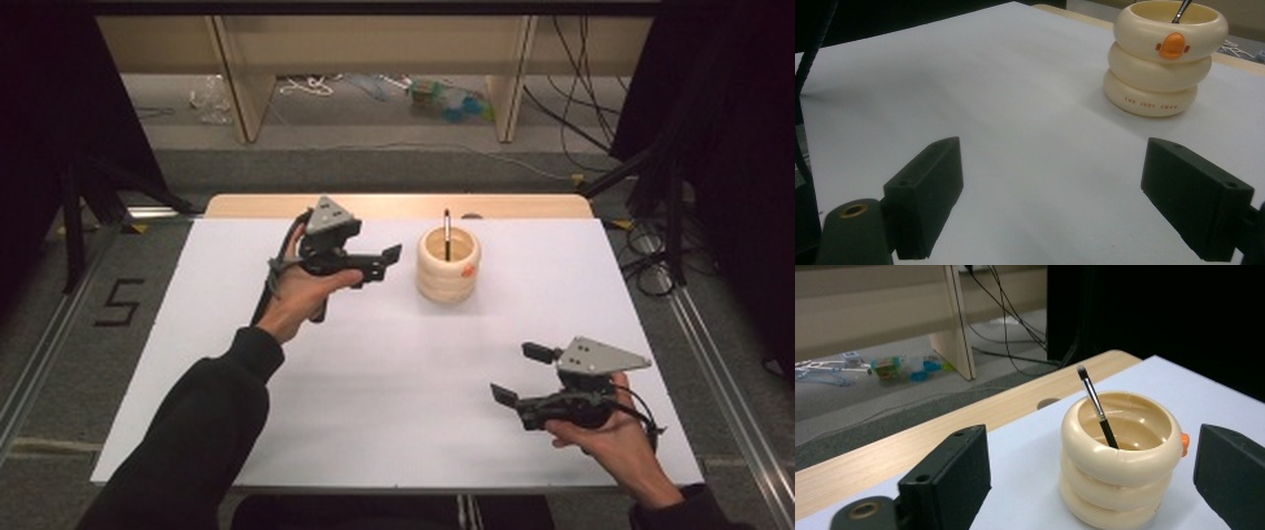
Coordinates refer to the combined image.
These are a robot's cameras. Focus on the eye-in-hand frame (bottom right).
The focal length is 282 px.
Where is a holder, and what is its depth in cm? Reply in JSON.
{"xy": [1120, 460], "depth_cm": 20.0}
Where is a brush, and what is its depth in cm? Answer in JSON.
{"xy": [1099, 409], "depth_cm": 25.0}
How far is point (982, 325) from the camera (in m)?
2.38
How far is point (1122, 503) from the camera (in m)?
0.23
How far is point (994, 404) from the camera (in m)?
0.44
